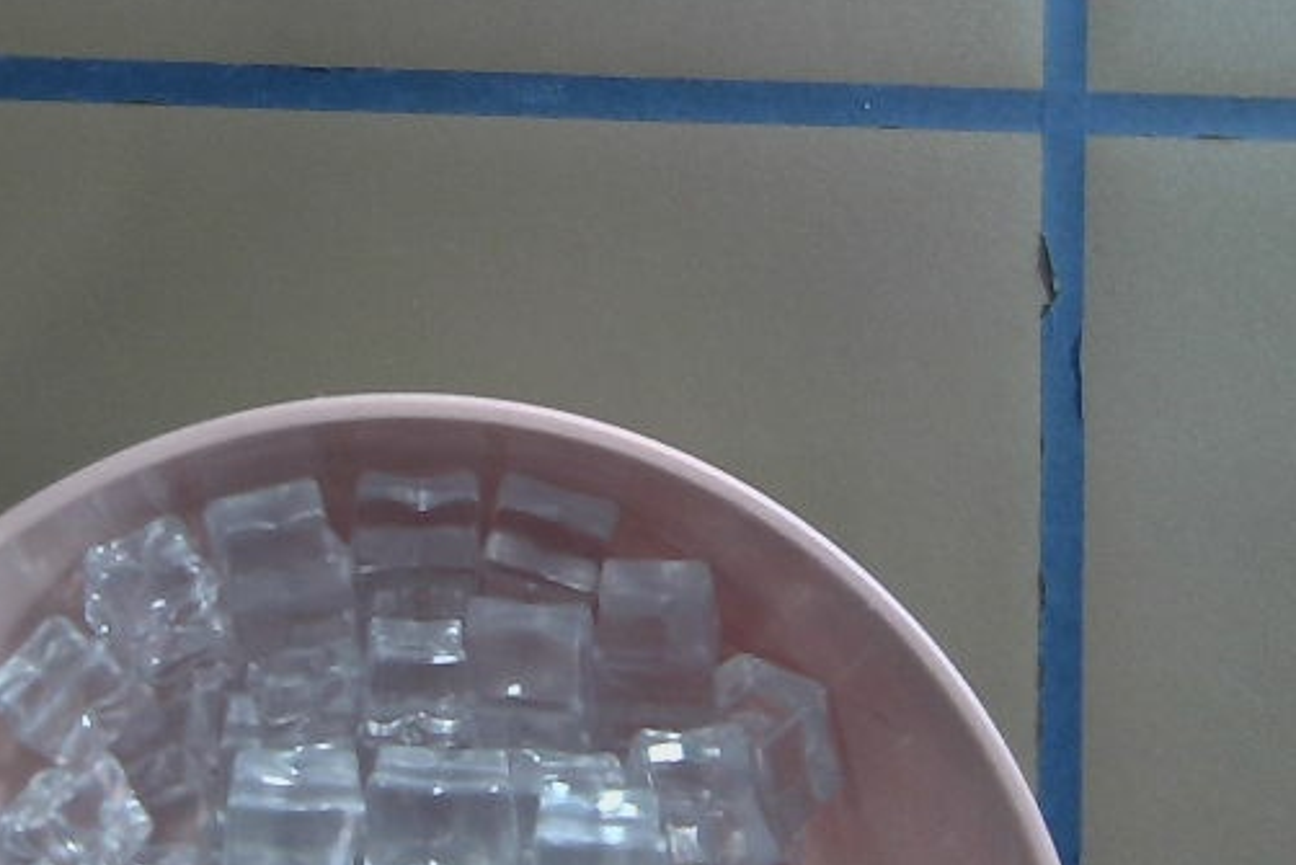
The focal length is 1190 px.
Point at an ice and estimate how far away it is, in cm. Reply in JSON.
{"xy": [295, 799], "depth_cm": 21.0}
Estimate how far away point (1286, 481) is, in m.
0.28
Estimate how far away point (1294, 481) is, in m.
0.28
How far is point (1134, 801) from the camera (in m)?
0.27
